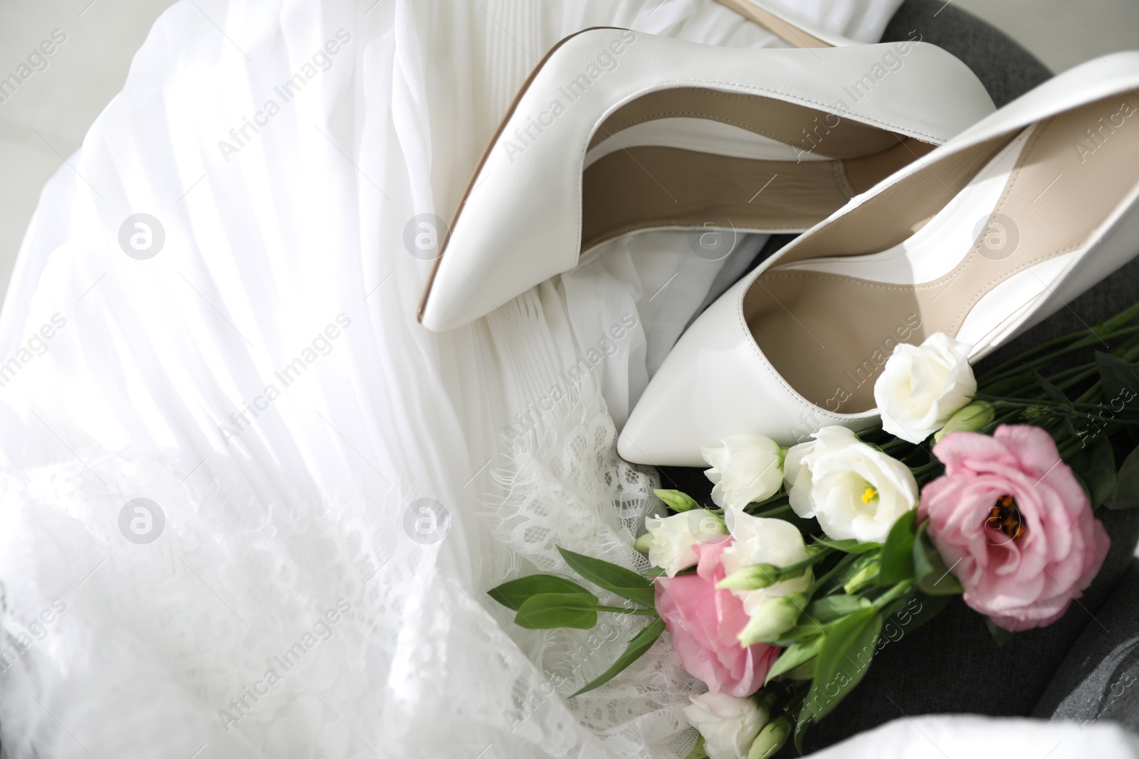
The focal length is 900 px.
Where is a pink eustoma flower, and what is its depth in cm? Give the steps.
Location: (1014, 526)
Opposite edges: (968, 432), (1059, 617)
Size in the image = sqrt((1059 - 968)^2 + (617 - 432)^2) = 206 px
Physical size ≈ 7.0 cm
Depth = focal length * physical size / size in the image = 900 * 7.0 / 206 = 30.6 cm
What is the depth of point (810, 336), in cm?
47.8
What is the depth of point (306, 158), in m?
0.406
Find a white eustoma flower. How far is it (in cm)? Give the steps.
Location: (766, 552)
Opposite edges: (762, 517), (769, 637)
Size in the image = sqrt((769 - 762)^2 + (637 - 517)^2) = 120 px
Physical size ≈ 4.5 cm
Depth = focal length * physical size / size in the image = 900 * 4.5 / 120 = 33.8 cm
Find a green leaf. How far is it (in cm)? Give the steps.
Location: (843, 660)
Opposite edges: (812, 718), (873, 608)
Size in the image = sqrt((873 - 812)^2 + (718 - 608)^2) = 126 px
Physical size ≈ 4.4 cm
Depth = focal length * physical size / size in the image = 900 * 4.4 / 126 = 31.4 cm
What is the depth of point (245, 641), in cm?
34.5
